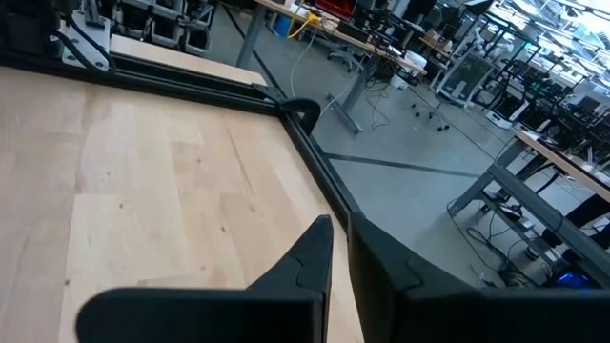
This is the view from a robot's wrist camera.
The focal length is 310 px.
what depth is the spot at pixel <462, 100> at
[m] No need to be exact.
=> 4.3 m
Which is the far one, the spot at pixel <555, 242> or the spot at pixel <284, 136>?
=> the spot at pixel <555, 242>
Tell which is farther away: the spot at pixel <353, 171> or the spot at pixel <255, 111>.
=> the spot at pixel <353, 171>
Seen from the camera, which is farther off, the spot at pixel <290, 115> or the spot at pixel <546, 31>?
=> the spot at pixel <546, 31>
